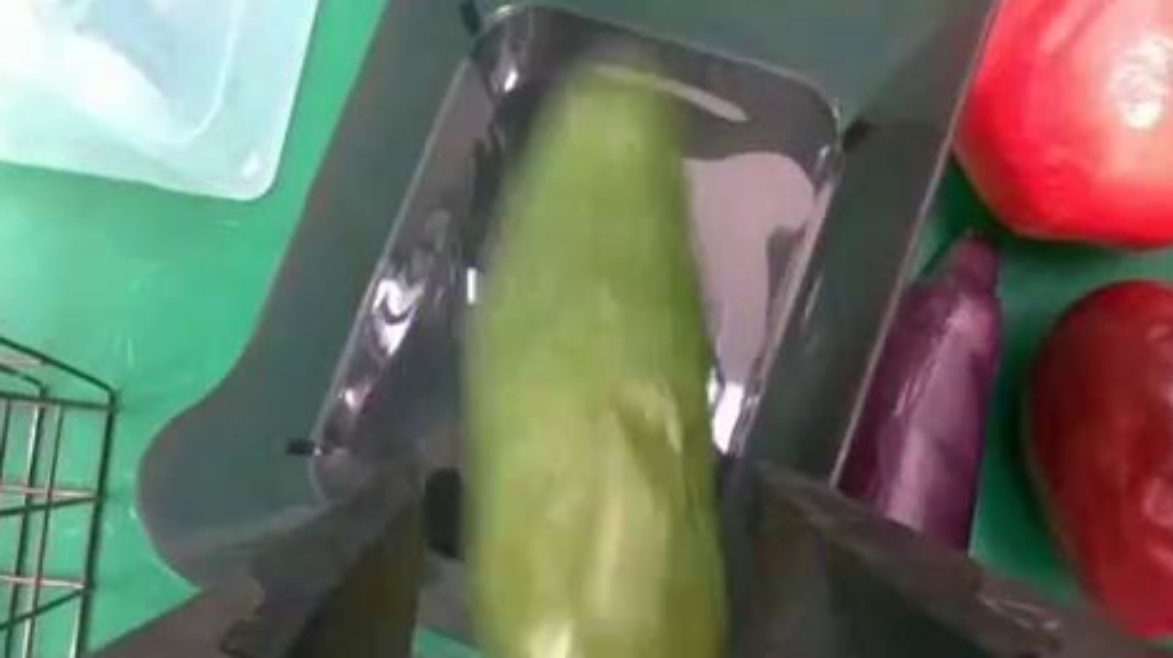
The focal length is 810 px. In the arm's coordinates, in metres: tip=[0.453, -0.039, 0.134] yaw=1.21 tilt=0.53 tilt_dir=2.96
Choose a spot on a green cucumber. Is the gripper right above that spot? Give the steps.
Green cucumber: at (596, 474)
Where the gripper would land: (590, 498)
Offset right in the picture ≈ 0.001 m
Offset up in the picture ≈ 0.005 m
Picture right, in the arm's axes = (cos(yaw), sin(yaw)) = (cos(1.21), sin(1.21)) = (0.353, 0.936)
Picture up, in the arm's axes = (-sin(yaw), cos(yaw)) = (-0.936, 0.353)
Move = offset right · picture right + offset up · picture up = 0.001 · (0.353, 0.936) + 0.005 · (-0.936, 0.353) = (-0.004, 0.003) m
Target = tip + move = (0.453, -0.039) + (-0.004, 0.003) = (0.449, -0.036) m
Distance to move = √((-0.004)² + 0.003²) = 0.005 m
Lined up (within 0.02 m)? 0.005 < 0.02, so yes
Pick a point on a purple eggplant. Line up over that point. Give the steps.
Purple eggplant: at (916, 399)
Where the gripper would land: (590, 498)
Offset right in the picture ≈ 0.083 m
Offset up in the picture ≈ 0.025 m
Picture right, in the arm's axes = (cos(yaw), sin(yaw)) = (cos(1.21), sin(1.21)) = (0.353, 0.936)
Picture up, in the arm's axes = (-sin(yaw), cos(yaw)) = (-0.936, 0.353)
Move = offset right · picture right + offset up · picture up = 0.083 · (0.353, 0.936) + 0.025 · (-0.936, 0.353) = (0.006, 0.087) m
Target = tip + move = (0.453, -0.039) + (0.006, 0.087) = (0.459, 0.048) m
Distance to move = √(0.006² + 0.087²) = 0.087 m
Already lined up (within 0.02 m)? 0.087 ≥ 0.02, so no
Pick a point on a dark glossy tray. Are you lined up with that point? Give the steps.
Dark glossy tray: at (834, 48)
Where the gripper would land: (590, 498)
Offset right in the picture ≈ 0.069 m
Offset up in the picture ≈ 0.121 m
Picture right, in the arm's axes = (cos(yaw), sin(yaw)) = (cos(1.21), sin(1.21)) = (0.353, 0.936)
Picture up, in the arm's axes = (-sin(yaw), cos(yaw)) = (-0.936, 0.353)
Move = offset right · picture right + offset up · picture up = 0.069 · (0.353, 0.936) + 0.121 · (-0.936, 0.353) = (-0.089, 0.107) m
Target = tip + move = (0.453, -0.039) + (-0.089, 0.107) = (0.364, 0.068) m
Distance to move = √((-0.089)² + 0.107²) = 0.139 m
Lined up (within 0.02 m)? 0.139 ≥ 0.02, so no
